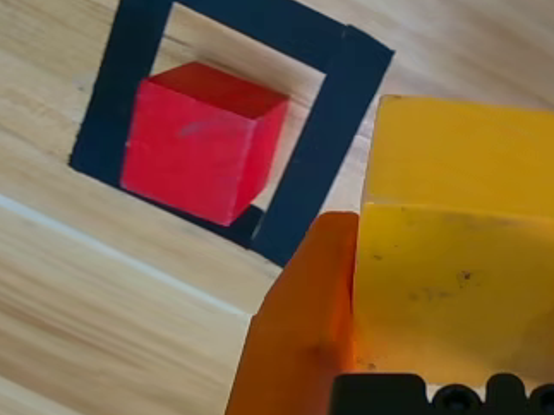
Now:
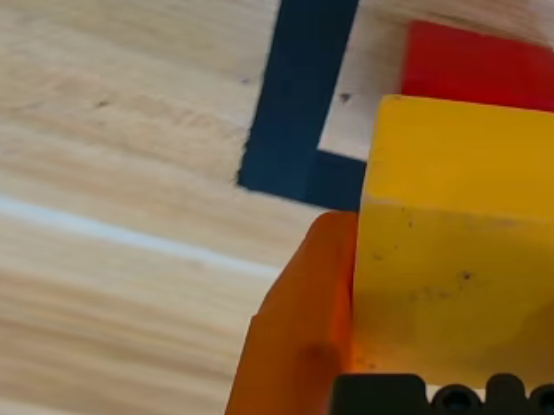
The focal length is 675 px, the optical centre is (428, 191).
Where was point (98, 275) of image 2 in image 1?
out of view
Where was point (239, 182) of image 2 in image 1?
[69, 163]
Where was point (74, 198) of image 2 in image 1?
out of view
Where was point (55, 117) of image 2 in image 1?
out of view
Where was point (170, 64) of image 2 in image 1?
[32, 68]
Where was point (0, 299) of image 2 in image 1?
out of view
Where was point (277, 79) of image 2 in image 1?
[102, 90]
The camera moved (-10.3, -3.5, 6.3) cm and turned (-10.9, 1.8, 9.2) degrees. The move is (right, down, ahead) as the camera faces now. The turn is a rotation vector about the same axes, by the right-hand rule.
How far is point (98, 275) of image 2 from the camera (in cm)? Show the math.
Same point in image 1: out of view, so can't triangulate
Estimated depth ~ 22.0 cm
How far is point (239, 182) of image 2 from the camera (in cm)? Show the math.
Same point in image 1: (69, 163)
Lens distortion: small
With the camera's turn undone = (69, 163) rotated by (10.9, -1.8, -9.2) degrees = (24, 93)
Disparity in x = 24 - 239 = -215 px
Pixels from centre = 24 - 428 = -404 px
Depth = (focal length * move right - pixels from centre * move ahead) / disparity = (675 * (-10.3) - (-404) * 6.3) / (-215) = (-6952.5 - (-2545.2)) / (-215) = -4407.3 / (-215) = 20.5 cm
